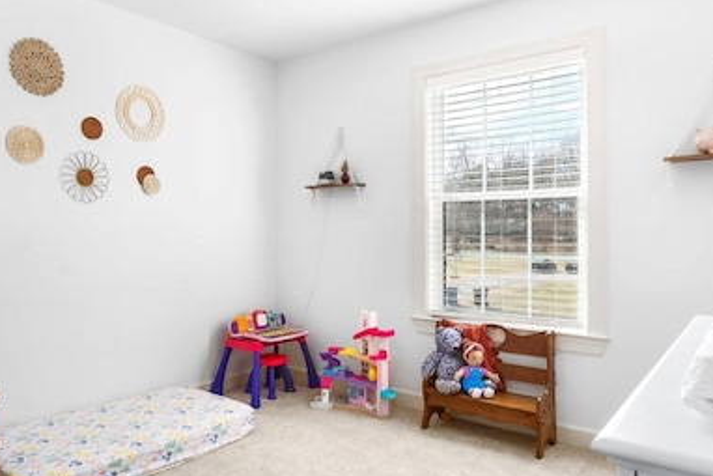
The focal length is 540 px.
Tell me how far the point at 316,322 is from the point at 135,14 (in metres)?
2.57

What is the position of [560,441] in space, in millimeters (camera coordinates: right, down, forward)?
(1129, 1153, 3255)

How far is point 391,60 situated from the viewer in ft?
12.8

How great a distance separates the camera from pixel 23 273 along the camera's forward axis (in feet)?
9.08

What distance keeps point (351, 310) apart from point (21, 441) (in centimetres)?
232

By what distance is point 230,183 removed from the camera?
13.4ft

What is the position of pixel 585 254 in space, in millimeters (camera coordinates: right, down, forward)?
(1251, 95, 3250)

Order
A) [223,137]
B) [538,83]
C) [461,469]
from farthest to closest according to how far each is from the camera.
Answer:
1. [223,137]
2. [538,83]
3. [461,469]

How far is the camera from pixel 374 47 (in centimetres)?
397

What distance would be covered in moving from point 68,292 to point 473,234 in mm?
2564

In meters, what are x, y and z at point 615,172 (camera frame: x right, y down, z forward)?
(1.36, -0.35, 3.15)

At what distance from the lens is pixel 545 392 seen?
10.3 feet

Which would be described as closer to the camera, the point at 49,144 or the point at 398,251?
the point at 49,144

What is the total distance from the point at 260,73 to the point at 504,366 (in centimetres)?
286

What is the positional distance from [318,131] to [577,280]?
211 centimetres

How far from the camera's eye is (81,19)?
10.0 feet

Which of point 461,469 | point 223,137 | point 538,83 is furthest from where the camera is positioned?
point 223,137

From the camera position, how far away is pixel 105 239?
10.5 feet

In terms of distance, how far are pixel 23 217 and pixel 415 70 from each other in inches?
105

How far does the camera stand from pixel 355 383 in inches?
146

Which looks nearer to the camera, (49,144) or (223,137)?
(49,144)

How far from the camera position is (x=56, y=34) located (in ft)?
9.62
